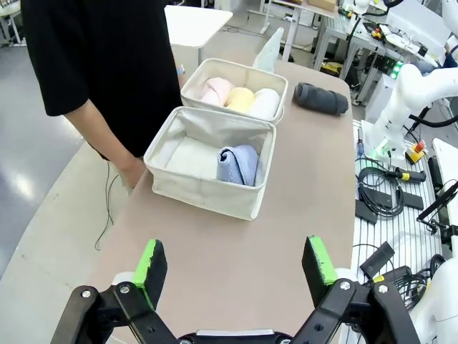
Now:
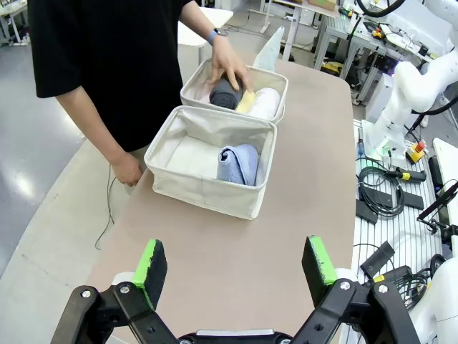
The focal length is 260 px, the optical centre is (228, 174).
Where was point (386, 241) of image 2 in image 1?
[386, 242]
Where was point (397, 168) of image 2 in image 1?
[397, 169]
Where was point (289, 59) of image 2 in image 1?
[288, 60]
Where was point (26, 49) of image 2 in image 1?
[25, 49]
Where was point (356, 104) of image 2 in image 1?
[356, 105]
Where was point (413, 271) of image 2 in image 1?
[413, 272]
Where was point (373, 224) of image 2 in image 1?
[373, 225]
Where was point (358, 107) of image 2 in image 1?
[358, 107]
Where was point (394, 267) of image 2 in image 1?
[394, 268]
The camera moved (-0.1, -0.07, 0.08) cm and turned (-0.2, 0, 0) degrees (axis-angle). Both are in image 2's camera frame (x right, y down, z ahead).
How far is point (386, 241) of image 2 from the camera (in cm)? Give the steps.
Match in image 1: (386, 242)
Lens distortion: too large to triangulate
Depth by eye ≈ 76.2 cm
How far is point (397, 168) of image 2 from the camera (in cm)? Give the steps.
Match in image 1: (397, 169)
Lens distortion: too large to triangulate
Depth by eye ≈ 93.0 cm
